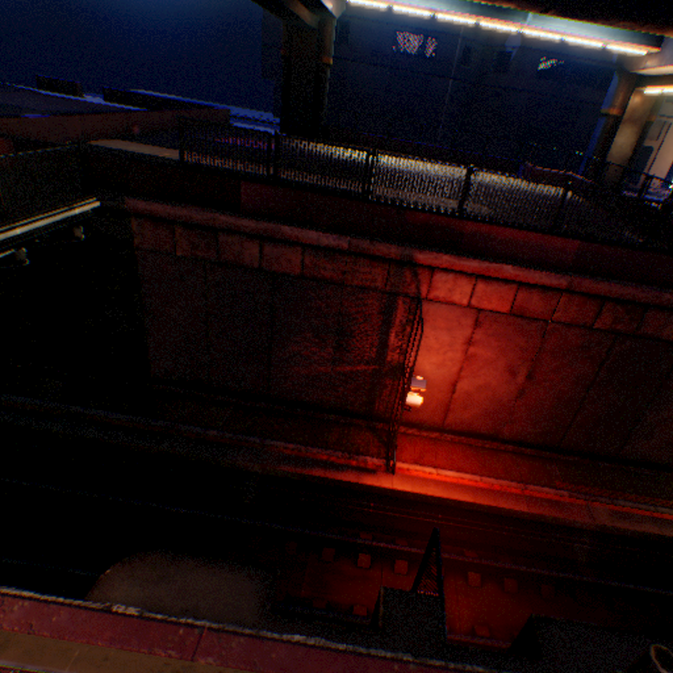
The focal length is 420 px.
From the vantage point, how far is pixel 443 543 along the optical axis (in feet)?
39.4

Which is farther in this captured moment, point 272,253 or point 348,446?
point 348,446

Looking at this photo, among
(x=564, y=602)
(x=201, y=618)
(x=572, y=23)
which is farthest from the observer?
(x=572, y=23)

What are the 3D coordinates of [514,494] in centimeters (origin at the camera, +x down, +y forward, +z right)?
(480, 1226, 540)

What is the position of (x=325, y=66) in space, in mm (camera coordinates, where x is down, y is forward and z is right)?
(-17904, 28426, -651)

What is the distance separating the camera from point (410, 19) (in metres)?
35.1

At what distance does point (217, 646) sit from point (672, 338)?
45.4 feet

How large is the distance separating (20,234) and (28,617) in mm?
9954

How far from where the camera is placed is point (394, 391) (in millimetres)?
13657

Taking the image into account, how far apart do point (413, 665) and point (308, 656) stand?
0.56m

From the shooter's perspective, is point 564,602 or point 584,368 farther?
point 584,368

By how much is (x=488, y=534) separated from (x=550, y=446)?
3922mm

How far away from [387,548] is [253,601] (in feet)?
29.9

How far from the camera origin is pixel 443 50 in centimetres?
3578

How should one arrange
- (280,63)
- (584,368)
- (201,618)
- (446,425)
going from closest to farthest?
(201,618) < (584,368) < (446,425) < (280,63)

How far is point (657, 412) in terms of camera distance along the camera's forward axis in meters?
12.6

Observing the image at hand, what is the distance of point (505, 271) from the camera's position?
36.1 ft

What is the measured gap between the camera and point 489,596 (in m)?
10.8

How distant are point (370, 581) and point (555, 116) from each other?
41722mm

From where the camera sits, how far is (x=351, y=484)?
12.2 metres

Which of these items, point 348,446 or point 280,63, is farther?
point 280,63

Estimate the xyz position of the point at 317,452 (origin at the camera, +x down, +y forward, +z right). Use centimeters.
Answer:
(359, 1295, -55)

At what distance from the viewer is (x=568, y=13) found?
17.9 m
